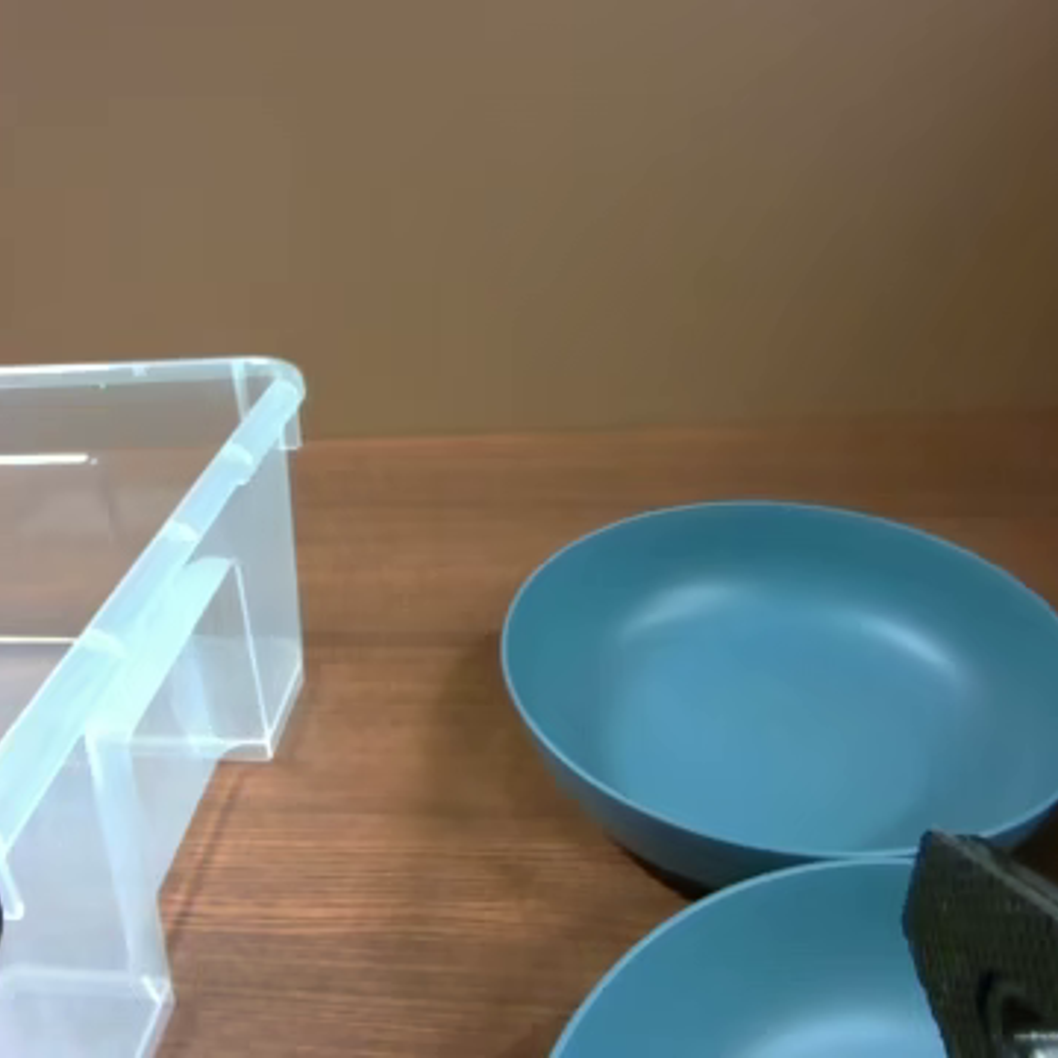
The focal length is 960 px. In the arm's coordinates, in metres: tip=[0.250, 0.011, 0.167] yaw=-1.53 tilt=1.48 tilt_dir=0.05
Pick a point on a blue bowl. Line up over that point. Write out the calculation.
Blue bowl: at (809, 692)
Spot straight below the gripper: below the picture
Gap right in the picture: about 0.122 m
Gap up in the picture: about 0.235 m
Picture right, in the arm's axes = (cos(yaw), sin(yaw)) = (cos(-1.53), sin(-1.53)) = (0.041, -0.999)
Picture up, in the arm's axes = (-sin(yaw), cos(yaw)) = (0.999, 0.041)
Move = gap right * picture right + gap up * picture up = 0.122 * (0.041, -0.999) + 0.235 * (0.999, 0.041) = (0.240, -0.112) m
Goal = tip + move = (0.250, 0.011) + (0.240, -0.112) = (0.490, -0.101) m
Length of the move = sqrt(0.240^2 + (-0.112)^2) = 0.265 m
Lined up before the move (within 0.02 m)? 0.265 >= 0.02, so no
